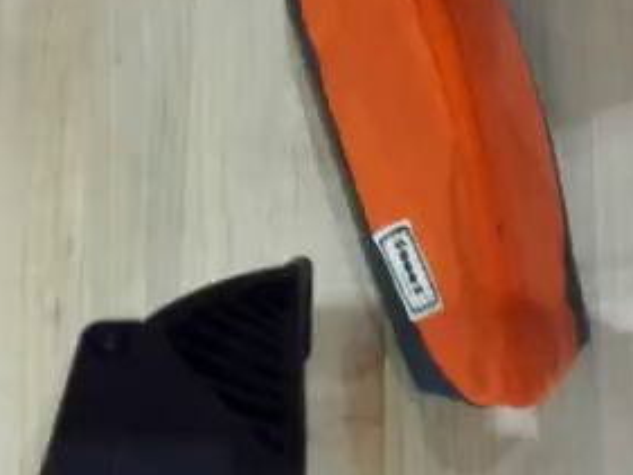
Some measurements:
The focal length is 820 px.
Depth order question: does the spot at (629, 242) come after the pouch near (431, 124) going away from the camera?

Yep.

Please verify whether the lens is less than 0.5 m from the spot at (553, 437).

Yep.

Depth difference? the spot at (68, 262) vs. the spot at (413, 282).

0.090 m.

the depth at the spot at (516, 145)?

0.284 m.

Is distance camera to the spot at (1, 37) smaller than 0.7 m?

Yep.

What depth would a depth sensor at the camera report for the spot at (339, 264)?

0.366 m.

